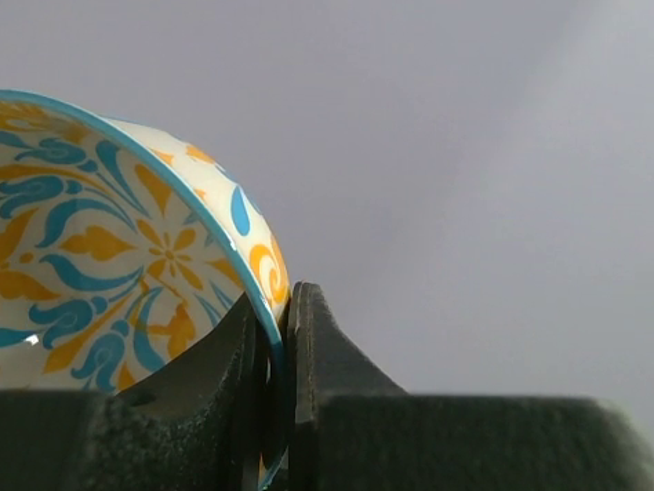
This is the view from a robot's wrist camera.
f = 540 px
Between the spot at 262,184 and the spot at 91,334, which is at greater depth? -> spot at 262,184
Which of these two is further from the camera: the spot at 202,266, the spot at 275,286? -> spot at 202,266
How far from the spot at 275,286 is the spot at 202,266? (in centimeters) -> 5.3
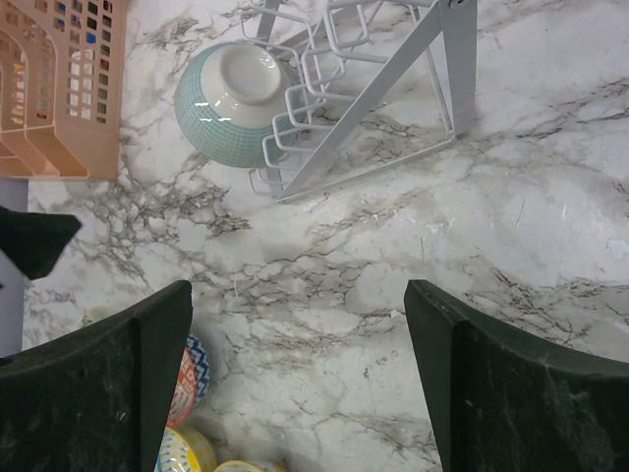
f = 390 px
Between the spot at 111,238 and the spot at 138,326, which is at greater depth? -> spot at 111,238
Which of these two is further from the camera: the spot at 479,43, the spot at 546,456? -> spot at 479,43
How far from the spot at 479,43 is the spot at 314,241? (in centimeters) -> 22.9
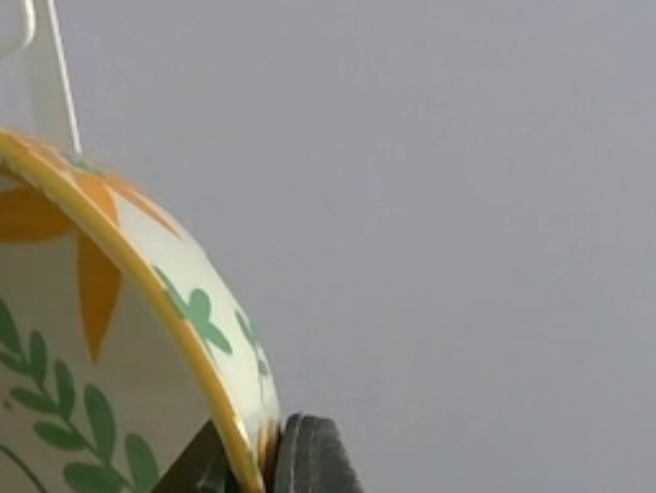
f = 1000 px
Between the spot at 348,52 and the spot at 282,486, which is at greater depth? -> spot at 348,52
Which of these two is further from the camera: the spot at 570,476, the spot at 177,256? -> spot at 570,476
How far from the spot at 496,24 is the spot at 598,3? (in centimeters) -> 6.0
